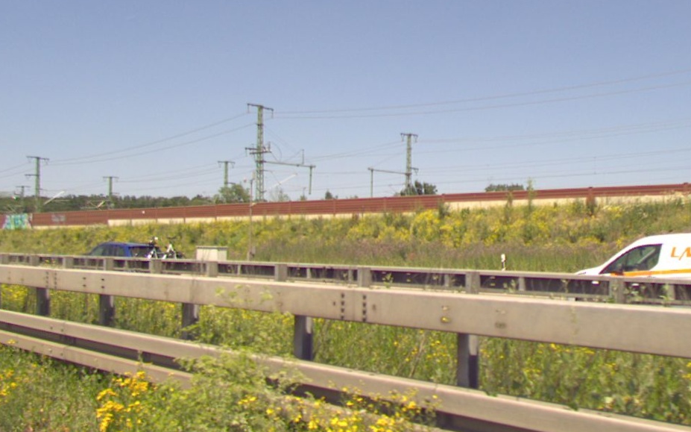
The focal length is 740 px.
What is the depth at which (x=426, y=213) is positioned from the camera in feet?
144

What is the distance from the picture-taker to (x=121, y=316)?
9303 millimetres

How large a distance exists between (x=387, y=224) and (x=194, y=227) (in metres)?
22.1

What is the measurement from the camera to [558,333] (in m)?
12.8

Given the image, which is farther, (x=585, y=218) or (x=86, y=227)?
(x=86, y=227)

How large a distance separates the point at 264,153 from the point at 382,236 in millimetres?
35506

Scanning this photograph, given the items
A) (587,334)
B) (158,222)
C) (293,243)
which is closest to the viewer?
(587,334)

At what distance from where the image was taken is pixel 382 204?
4858 centimetres

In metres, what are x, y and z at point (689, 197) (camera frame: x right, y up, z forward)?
(15.99, 0.86, 33.29)

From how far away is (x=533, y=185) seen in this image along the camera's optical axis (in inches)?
1518

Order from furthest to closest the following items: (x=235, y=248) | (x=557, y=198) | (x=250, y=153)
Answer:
(x=250, y=153) → (x=235, y=248) → (x=557, y=198)

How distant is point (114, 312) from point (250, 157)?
69960 millimetres

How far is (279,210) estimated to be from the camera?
56712 mm

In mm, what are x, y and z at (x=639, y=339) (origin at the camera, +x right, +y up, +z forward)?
(4757, -1948, 11636)

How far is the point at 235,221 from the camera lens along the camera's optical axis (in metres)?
60.9

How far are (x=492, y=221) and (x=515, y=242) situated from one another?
10.6 feet

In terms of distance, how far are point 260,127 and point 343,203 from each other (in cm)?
2817

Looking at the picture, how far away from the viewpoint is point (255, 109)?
76.8 m

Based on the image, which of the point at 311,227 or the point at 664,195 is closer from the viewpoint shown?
the point at 664,195

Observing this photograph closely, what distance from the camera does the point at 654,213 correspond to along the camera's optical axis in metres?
32.0

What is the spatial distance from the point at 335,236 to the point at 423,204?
5.76 meters

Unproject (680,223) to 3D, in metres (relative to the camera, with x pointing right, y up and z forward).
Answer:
(14.01, -0.29, 29.89)

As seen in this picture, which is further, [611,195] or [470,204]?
[470,204]
